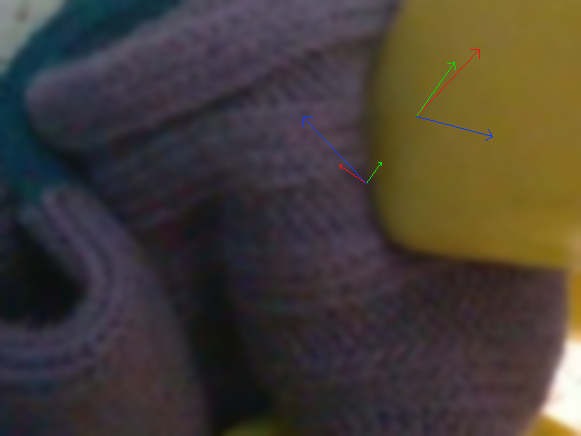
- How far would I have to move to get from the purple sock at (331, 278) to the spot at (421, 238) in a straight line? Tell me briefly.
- roughly 0.8 cm
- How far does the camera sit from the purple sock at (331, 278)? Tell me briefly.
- I'd estimate 6.9 cm.
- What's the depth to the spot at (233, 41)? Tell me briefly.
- 7.0 cm from the camera.
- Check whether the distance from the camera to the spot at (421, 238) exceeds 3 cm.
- yep
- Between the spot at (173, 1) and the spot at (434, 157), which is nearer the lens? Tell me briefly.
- The spot at (434, 157) is in front.
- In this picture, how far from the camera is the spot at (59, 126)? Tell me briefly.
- Roughly 7.9 cm.
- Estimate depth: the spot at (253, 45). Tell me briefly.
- The spot at (253, 45) sits about 6.9 cm away.
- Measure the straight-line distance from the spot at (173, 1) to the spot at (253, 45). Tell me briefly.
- About 2.0 cm apart.
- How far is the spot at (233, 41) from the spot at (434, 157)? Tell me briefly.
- I'd say 2.0 cm.
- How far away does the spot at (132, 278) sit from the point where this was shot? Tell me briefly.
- The spot at (132, 278) sits about 7.8 cm away.
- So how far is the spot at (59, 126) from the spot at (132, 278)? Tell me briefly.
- Around 1.5 cm.
